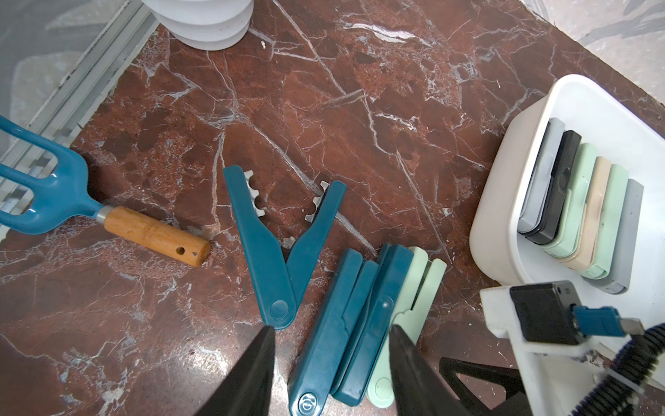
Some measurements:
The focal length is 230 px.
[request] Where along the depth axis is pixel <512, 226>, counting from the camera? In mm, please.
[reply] around 211 millimeters
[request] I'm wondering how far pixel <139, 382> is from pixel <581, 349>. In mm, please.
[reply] around 309 millimeters
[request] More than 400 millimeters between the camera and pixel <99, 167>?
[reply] nope
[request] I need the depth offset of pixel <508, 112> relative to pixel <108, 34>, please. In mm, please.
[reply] around 89 millimeters
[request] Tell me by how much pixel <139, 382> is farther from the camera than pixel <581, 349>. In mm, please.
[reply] around 70 millimeters
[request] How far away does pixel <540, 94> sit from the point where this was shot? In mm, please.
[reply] around 347 millimeters
